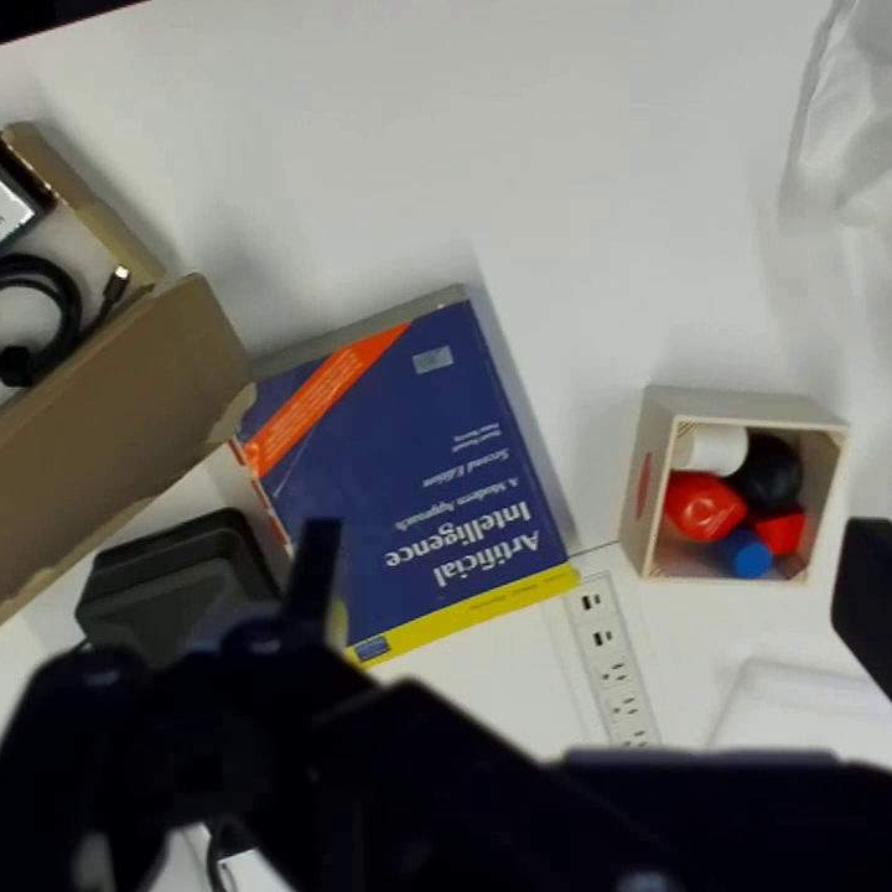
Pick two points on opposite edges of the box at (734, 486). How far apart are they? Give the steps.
Physical size: about 14.8 cm
Opposite edges: (628, 479), (830, 494)
Size in the image = sqrt((830 - 628)^2 + (494 - 479)^2) = 203 px
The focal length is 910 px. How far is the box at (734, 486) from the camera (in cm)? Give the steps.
Distance = focal length * physical size / size in the image = 910 * 14.8 / 203 = 66.3 cm
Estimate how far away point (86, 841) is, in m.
0.08
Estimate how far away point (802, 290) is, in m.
0.66
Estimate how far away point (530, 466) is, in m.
0.65
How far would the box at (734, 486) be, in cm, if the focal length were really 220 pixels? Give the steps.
Distance = focal length * physical size / size in the image = 220 * 14.8 / 203 = 16.0 cm
